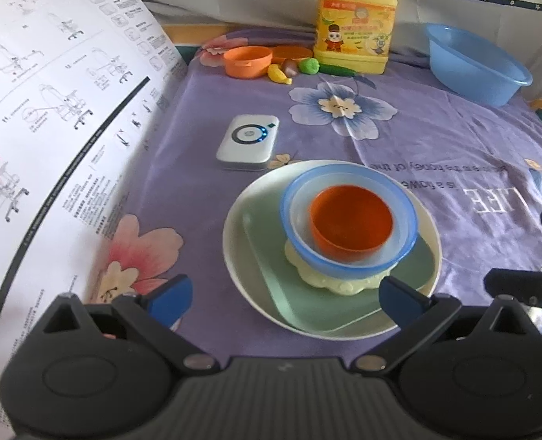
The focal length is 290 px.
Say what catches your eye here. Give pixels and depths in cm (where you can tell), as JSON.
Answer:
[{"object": "printed sheet", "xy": [46, 112], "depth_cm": 25.6}, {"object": "small orange cup", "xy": [248, 61], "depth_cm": 44.7}, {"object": "scalloped yellow plate", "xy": [337, 281]}, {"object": "green square plate", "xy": [321, 300], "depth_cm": 21.2}, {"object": "white round plate", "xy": [238, 245], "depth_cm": 23.8}]

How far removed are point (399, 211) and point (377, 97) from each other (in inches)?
12.17

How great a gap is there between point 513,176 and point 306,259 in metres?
0.351

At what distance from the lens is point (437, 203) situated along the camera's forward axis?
0.924 ft

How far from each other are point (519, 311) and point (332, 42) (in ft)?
1.745

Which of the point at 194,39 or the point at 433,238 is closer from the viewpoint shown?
the point at 433,238

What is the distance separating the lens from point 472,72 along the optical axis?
397mm

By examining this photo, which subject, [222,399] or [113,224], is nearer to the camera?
[222,399]

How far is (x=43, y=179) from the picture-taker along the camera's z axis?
0.240 m

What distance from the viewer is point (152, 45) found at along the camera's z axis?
49.0 cm

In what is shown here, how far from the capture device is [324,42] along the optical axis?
462 millimetres

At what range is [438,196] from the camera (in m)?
0.287

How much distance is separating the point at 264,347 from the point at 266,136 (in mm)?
235

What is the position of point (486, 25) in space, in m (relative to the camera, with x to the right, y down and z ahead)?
(0.542, -0.485, 0.454)

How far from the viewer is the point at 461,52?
1.719 feet

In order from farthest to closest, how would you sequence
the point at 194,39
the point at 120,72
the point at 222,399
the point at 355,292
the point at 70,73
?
the point at 194,39
the point at 120,72
the point at 70,73
the point at 355,292
the point at 222,399

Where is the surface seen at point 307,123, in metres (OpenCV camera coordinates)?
(0.049, -0.133, 0.382)

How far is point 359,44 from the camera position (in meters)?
0.453
